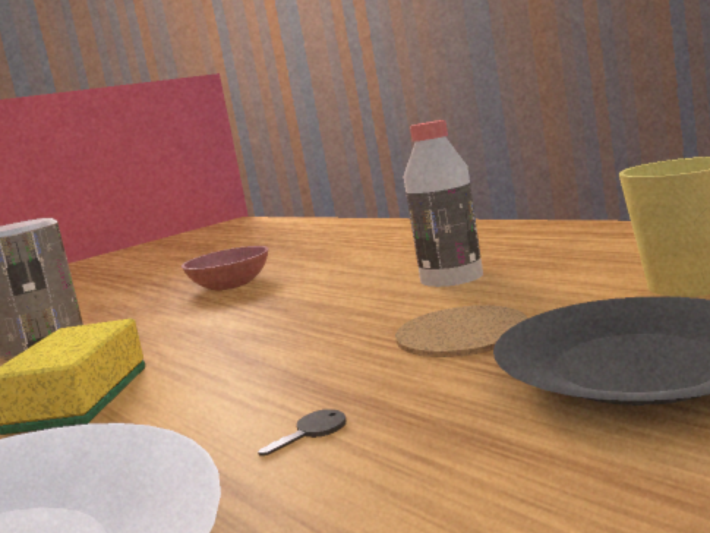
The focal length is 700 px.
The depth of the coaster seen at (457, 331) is 0.458 m.
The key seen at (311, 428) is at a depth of 0.358 m.
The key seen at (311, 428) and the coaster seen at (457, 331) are 0.140 m apart.
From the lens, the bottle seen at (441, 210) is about 0.568 m away.
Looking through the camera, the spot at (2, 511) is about 0.325 m away.
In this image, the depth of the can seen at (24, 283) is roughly 0.573 m.
